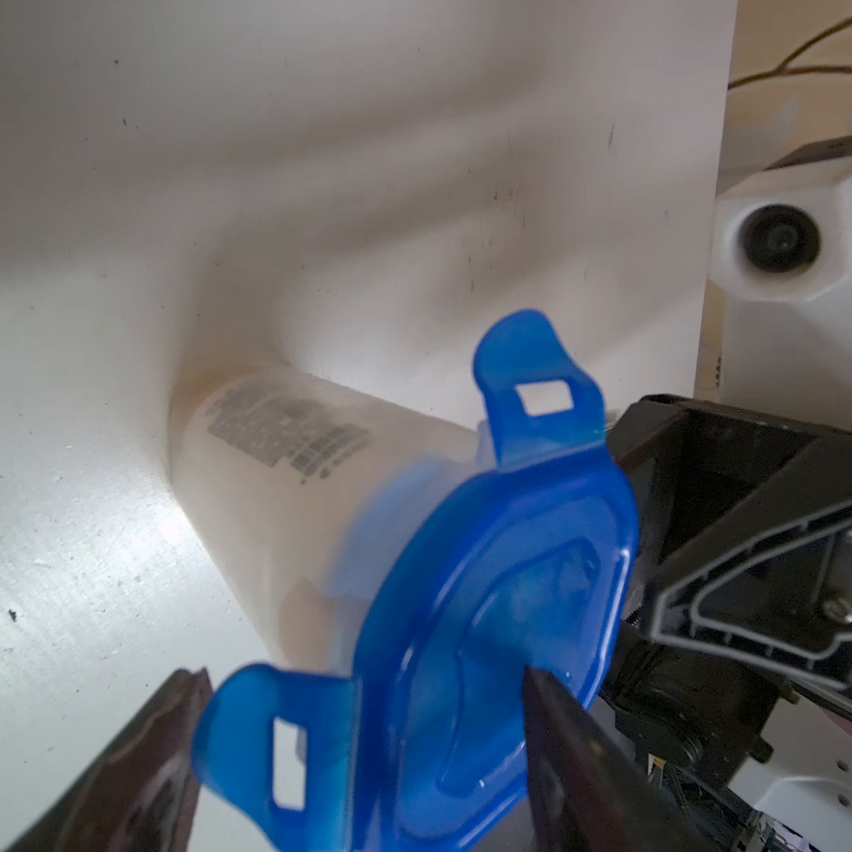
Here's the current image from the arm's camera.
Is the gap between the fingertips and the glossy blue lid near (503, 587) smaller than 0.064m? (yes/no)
yes
